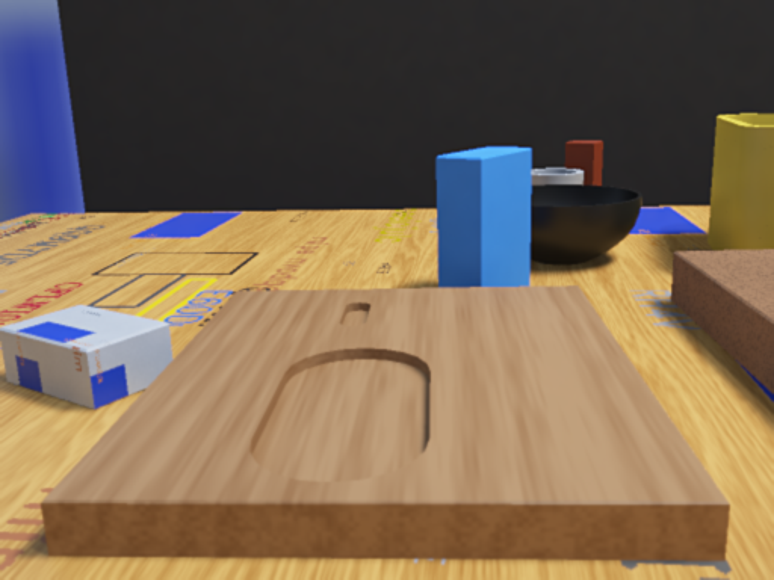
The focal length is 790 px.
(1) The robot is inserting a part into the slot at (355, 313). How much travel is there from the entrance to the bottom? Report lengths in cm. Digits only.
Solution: 0.4
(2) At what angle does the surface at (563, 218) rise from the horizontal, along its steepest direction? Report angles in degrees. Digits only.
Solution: 84
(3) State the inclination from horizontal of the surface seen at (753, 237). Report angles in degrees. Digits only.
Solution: 90
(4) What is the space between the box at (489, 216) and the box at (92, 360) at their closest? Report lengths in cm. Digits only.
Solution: 13.2
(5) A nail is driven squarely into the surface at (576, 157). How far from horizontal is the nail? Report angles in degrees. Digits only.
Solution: 0
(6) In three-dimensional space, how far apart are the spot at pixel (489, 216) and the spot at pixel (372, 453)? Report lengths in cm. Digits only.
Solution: 17.2
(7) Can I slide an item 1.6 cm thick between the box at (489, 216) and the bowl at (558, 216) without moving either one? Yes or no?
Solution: yes
